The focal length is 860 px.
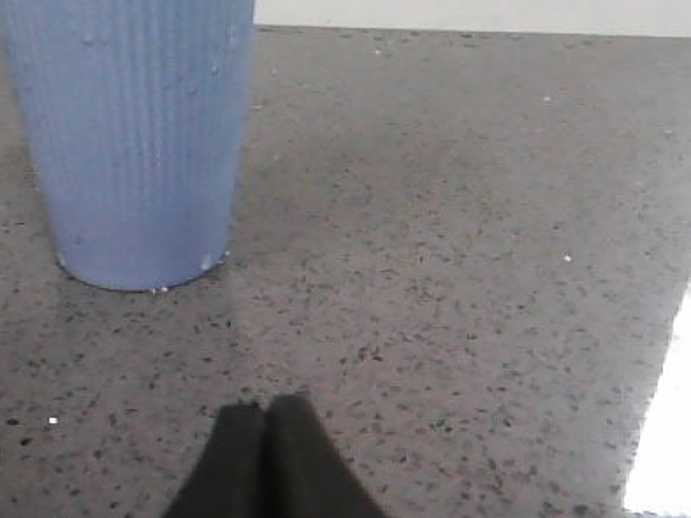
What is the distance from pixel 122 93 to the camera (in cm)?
22.6

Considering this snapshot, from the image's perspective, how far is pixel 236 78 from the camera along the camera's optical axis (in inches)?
9.80

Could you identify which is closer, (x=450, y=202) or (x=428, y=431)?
(x=428, y=431)

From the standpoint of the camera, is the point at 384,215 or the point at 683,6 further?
the point at 683,6

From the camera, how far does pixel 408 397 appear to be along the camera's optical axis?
0.762 feet

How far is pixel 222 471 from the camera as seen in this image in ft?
0.304

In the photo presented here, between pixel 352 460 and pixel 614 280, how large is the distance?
0.412 ft

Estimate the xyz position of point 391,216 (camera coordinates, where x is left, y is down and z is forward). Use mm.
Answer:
(-17, -16, 323)

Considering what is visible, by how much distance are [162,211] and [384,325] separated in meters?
0.075

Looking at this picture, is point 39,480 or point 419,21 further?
point 419,21

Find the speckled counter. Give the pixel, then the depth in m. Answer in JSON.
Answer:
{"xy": [477, 269], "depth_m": 0.292}

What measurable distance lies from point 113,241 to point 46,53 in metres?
0.060

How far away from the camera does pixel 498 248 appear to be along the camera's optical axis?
12.05 inches

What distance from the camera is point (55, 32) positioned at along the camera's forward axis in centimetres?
21.7

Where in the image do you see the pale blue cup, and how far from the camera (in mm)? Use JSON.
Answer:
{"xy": [122, 92], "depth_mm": 226}

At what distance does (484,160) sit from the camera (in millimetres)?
373

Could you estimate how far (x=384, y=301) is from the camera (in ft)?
0.893

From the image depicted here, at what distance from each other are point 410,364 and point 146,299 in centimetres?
8.4

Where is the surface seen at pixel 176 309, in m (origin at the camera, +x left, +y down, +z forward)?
(0.051, 0.016, 0.260)
